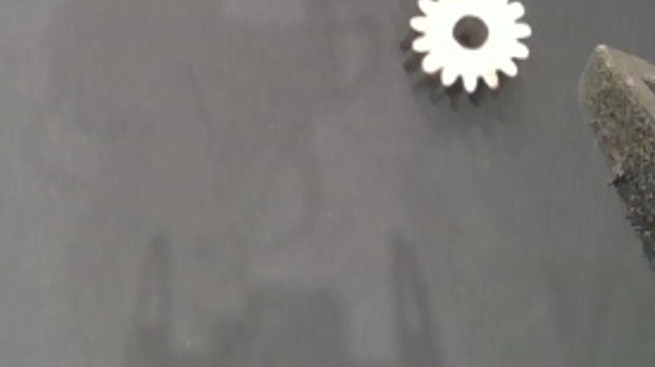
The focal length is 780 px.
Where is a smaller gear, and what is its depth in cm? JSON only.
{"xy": [470, 29], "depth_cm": 34.0}
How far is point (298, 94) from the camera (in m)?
0.356
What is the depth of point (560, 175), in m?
0.341
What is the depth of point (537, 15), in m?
0.358
